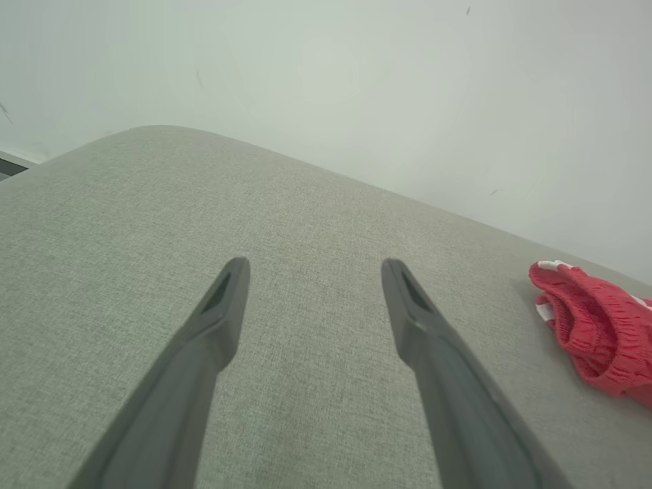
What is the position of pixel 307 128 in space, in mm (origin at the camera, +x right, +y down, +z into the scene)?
(-34, -216, 620)

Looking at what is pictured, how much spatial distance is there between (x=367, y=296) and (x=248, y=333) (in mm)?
96

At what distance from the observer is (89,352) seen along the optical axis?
6.51 inches

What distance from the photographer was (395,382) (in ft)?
0.665

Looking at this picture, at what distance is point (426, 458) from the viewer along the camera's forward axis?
0.173 metres

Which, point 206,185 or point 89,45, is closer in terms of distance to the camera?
point 206,185

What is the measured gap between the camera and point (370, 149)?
2.060ft

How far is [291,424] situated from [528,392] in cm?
16.7

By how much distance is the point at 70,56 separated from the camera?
0.587 m

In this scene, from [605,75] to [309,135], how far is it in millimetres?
480

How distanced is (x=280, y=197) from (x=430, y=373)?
0.282 metres

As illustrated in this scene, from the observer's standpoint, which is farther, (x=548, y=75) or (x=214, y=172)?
(x=548, y=75)

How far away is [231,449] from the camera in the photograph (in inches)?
5.98

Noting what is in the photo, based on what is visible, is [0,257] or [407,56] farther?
[407,56]

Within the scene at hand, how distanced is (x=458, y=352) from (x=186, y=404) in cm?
5.8

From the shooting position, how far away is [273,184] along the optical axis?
360 mm

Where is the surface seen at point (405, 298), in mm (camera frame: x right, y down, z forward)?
(21, 14, 88)

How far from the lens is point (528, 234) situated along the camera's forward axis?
0.677 metres

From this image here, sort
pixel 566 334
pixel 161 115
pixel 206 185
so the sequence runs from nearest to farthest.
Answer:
pixel 566 334, pixel 206 185, pixel 161 115

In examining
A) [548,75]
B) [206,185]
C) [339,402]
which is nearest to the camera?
[339,402]

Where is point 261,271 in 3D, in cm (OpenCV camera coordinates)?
(-4.8, 2.0, 24.3)

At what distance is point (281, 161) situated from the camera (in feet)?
1.424

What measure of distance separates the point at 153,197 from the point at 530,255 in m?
0.423
